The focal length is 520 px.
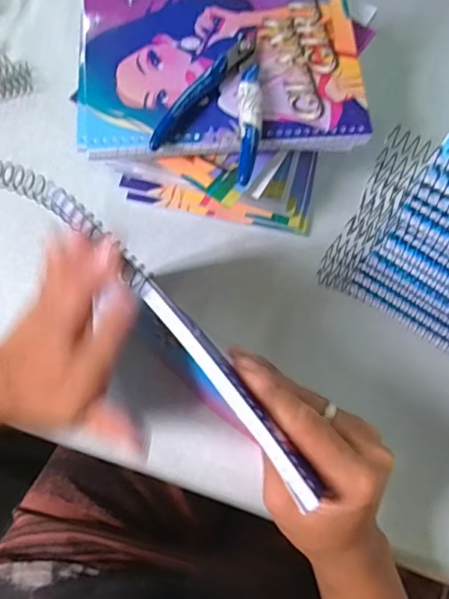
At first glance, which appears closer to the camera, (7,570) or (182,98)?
(182,98)

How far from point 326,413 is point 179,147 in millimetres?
207

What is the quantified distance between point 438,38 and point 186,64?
26.0cm

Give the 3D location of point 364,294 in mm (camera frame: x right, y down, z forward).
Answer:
(105, -4, 392)

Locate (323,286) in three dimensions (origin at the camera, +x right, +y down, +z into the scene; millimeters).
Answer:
(77, -10, 401)

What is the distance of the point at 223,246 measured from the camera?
1.340ft

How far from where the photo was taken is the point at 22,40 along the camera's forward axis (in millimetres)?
463

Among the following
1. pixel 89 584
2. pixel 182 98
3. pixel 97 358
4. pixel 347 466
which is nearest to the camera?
pixel 347 466

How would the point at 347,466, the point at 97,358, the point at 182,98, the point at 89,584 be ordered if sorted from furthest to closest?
the point at 89,584
the point at 182,98
the point at 97,358
the point at 347,466

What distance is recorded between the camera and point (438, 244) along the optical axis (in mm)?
320

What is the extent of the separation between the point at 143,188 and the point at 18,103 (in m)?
0.144

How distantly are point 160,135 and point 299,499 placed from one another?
245 millimetres

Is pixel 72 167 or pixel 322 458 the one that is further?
pixel 72 167

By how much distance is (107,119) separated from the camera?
358 millimetres

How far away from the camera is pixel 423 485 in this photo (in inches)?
14.06

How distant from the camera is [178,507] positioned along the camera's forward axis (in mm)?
473

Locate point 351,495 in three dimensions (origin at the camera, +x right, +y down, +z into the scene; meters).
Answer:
(0.058, 0.089, 0.233)

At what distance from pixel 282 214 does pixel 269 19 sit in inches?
5.64

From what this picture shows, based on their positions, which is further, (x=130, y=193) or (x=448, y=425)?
(x=130, y=193)

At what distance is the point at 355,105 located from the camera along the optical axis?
0.372 meters

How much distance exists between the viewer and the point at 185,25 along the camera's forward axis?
15.20 inches

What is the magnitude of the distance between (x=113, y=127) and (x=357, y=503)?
0.916 ft

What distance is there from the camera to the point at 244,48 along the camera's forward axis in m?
0.377
